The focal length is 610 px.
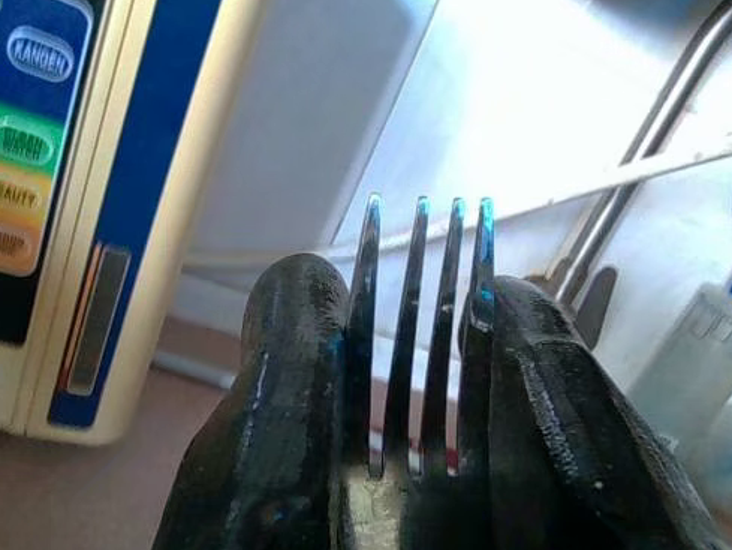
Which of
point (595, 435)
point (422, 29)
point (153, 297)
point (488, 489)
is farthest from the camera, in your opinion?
point (422, 29)

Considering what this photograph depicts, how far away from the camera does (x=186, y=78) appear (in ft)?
0.686

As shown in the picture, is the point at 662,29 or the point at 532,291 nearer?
the point at 532,291

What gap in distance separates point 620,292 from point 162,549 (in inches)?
19.42

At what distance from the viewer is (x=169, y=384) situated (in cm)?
36.1

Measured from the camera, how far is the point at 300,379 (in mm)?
67

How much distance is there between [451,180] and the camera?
427 millimetres

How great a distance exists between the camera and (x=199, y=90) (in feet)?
0.698

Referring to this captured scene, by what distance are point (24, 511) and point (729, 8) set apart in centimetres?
45.4

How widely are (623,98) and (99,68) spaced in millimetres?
342

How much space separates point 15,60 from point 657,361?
0.477m

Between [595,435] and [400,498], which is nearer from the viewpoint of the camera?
[595,435]

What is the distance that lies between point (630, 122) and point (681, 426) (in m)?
0.246

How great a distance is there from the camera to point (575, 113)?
1.360 ft

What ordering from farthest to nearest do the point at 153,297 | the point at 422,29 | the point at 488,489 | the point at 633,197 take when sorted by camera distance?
1. the point at 633,197
2. the point at 422,29
3. the point at 153,297
4. the point at 488,489

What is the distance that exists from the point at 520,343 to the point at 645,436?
0.018 m

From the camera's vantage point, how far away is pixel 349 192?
1.373 ft

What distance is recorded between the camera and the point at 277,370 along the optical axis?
0.068 meters

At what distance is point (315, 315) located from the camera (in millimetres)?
81

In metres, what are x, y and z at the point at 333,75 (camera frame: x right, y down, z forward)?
(-0.021, -0.128, 0.386)

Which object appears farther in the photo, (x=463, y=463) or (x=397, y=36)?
(x=397, y=36)

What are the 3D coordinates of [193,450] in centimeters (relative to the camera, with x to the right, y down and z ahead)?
(-1.8, 1.9, 6.4)

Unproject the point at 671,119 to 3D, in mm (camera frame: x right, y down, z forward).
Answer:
(198, -101, 388)
